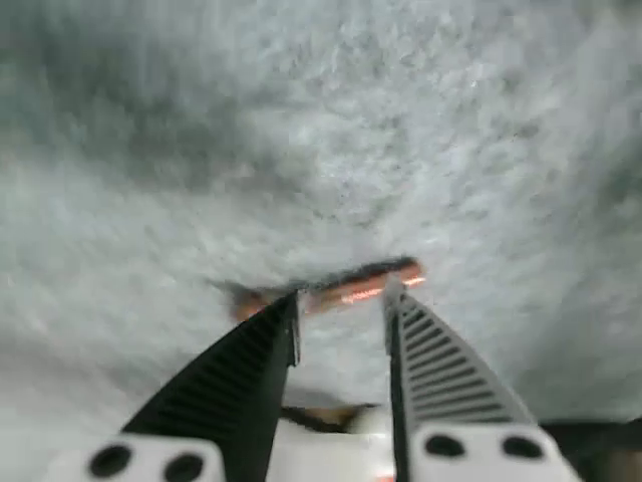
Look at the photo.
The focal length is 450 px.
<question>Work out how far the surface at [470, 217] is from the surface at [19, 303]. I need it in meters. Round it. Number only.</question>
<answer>0.19</answer>
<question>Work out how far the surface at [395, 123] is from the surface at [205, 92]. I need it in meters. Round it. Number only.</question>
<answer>0.05</answer>
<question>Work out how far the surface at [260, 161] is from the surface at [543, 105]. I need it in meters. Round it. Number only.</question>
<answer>0.08</answer>
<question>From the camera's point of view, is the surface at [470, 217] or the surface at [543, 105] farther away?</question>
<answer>surface at [470, 217]</answer>
